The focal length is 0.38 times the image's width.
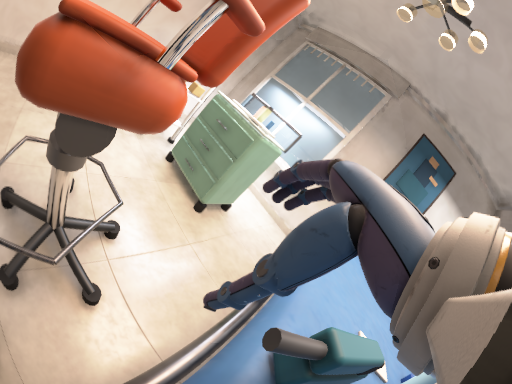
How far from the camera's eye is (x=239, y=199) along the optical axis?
2.44m

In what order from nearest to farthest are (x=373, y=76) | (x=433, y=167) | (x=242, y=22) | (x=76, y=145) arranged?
(x=242, y=22), (x=76, y=145), (x=433, y=167), (x=373, y=76)

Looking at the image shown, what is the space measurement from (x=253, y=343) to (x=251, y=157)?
1320 millimetres

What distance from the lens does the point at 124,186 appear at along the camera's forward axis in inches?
43.58

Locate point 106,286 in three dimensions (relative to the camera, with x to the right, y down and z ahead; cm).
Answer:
(-65.2, 41.2, 60.2)

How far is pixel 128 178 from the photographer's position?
1.19 meters

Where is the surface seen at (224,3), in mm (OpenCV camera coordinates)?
(-49, -292, 198)

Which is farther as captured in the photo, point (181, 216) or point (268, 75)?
point (268, 75)

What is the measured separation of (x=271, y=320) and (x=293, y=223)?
8.400ft

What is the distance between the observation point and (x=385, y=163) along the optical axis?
2.23 meters

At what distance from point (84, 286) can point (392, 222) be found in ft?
2.90

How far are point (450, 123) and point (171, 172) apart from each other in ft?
12.06

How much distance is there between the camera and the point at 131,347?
1.589 ft

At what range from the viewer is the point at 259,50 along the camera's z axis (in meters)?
2.91

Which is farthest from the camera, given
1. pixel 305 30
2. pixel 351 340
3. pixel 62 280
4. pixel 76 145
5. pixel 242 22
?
pixel 305 30

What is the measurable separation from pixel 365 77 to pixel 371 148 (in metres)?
1.11

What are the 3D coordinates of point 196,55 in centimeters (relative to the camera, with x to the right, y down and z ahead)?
(-15.3, -35.1, 39.9)

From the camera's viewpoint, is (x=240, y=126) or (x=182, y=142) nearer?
(x=240, y=126)

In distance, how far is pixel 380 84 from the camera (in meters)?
2.24

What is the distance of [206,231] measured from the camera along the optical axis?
1.48 meters

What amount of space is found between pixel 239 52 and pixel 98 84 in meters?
0.32

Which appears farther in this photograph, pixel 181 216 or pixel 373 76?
pixel 373 76

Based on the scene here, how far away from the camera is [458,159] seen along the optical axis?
5.546 ft
